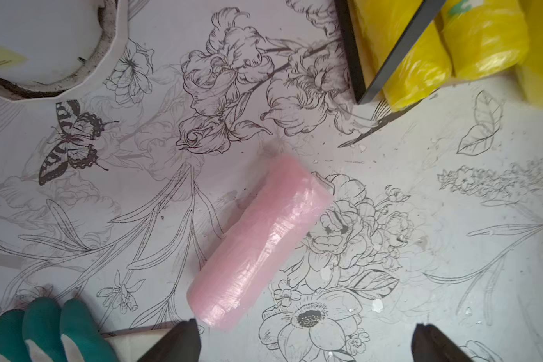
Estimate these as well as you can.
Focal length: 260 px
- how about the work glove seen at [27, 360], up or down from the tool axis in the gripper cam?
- The answer is down.
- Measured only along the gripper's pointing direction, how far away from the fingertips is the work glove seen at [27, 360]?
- 7.1 cm ahead.
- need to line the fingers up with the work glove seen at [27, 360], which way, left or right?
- The answer is left.
